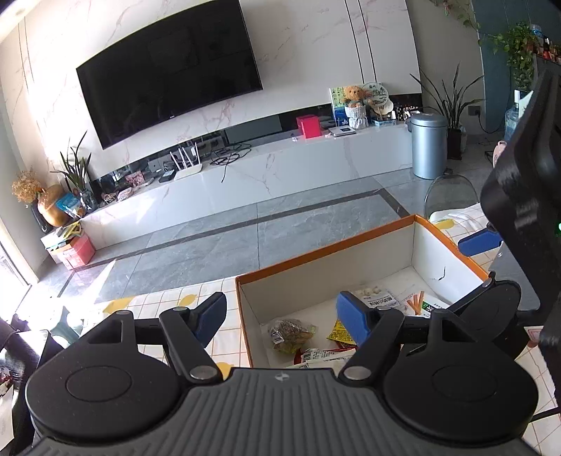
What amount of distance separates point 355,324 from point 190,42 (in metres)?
1.72

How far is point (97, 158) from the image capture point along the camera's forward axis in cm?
160.1

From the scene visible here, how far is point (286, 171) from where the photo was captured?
1601 millimetres

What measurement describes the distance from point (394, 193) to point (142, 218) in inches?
65.41

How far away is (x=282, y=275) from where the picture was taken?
1.203 feet

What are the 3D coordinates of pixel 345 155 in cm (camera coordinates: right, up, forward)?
(40.2, 50.2, 157.7)

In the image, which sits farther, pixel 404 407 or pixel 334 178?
pixel 334 178

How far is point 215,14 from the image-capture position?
3.639 feet

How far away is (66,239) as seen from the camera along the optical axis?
1.44 m

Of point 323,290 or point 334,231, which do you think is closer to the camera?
point 323,290

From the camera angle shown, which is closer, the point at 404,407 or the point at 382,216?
the point at 404,407

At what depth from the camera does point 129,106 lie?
4.465ft

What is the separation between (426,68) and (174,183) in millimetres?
2013

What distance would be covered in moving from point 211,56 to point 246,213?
1.02 m

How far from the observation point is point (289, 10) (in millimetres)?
1216

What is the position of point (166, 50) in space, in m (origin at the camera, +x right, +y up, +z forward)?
(-0.709, 1.128, 1.198)

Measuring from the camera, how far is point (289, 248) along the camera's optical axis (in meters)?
1.25

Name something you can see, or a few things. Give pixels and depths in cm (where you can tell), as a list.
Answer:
- checked tablecloth (196, 298)
- orange-rimmed box (326, 253): 36.5 cm
- grey bin (428, 146): 134.4 cm
- yellow packet (339, 332)
- large dark television (168, 77): 130.7 cm
